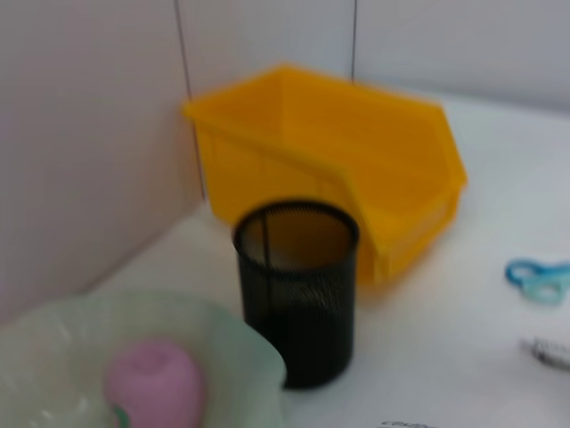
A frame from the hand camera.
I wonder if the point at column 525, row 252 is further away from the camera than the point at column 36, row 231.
yep
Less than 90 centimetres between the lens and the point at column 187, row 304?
yep
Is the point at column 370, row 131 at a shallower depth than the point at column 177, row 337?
nope
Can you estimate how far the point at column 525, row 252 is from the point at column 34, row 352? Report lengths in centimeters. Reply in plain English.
Just about 40.7 centimetres.
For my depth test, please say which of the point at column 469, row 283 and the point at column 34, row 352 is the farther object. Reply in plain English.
The more distant is the point at column 469, row 283.
